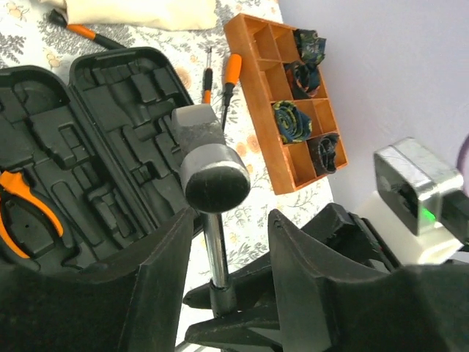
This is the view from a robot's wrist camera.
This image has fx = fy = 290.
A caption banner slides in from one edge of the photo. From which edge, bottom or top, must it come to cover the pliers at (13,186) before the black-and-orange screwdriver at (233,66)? bottom
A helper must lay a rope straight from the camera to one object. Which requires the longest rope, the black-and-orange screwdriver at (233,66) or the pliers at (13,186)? the black-and-orange screwdriver
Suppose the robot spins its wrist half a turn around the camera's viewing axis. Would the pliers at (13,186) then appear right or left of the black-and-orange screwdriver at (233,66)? right
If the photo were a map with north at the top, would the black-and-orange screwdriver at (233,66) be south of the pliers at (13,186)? no
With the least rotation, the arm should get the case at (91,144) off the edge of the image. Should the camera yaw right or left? right
